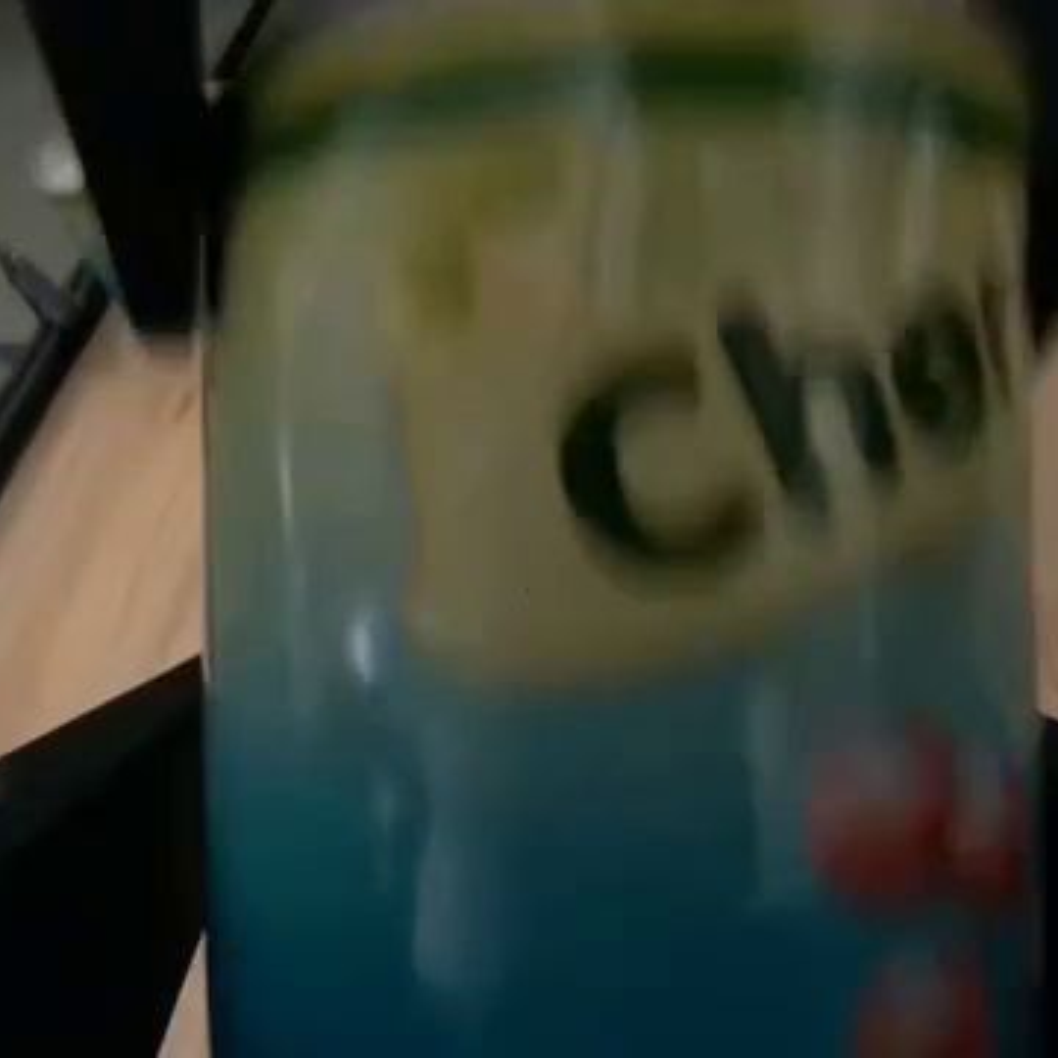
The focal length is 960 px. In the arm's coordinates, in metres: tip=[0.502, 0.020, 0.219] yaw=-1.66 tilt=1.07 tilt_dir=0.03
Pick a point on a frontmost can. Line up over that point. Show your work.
Frontmost can: pixel (621, 736)
Where the gripper would land: (577, 705)
Gap right in the image ~ 0.007 m
Gap up in the image ~ -0.030 m
Image right, in the arm's axes = (cos(yaw), sin(yaw)) = (cos(-1.66), sin(-1.66)) = (-0.089, -0.996)
Image up, in the arm's axes = (-sin(yaw), cos(yaw)) = (0.996, -0.089)
Move = gap right * image right + gap up * image up = 0.007 * (-0.089, -0.996) + (-0.030) * (0.996, -0.089) = (-0.031, -0.004) m
Goal = tip + move = (0.502, 0.020) + (-0.031, -0.004) = (0.471, 0.016) m
Length of the move = sqrt((-0.031)**2 + (-0.004)**2) = 0.031 m
Lined up before the move (within 0.02 m)? 0.031 >= 0.02, so no
